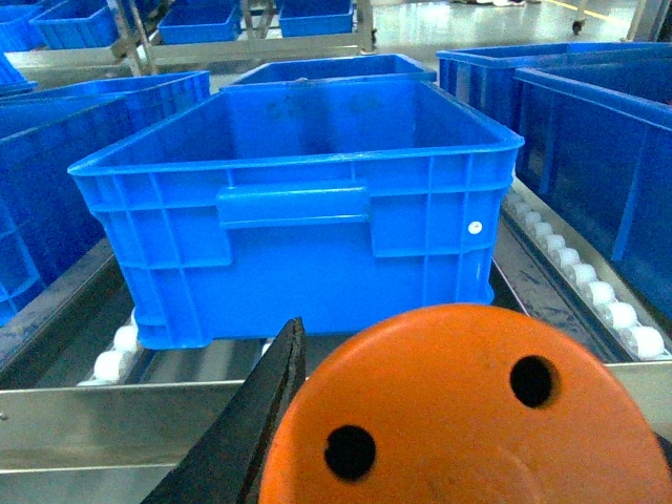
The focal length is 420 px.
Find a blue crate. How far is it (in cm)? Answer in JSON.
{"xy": [334, 204], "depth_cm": 27.5}
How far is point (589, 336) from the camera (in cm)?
32.4
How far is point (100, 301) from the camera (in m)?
0.45
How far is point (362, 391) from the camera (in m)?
0.06
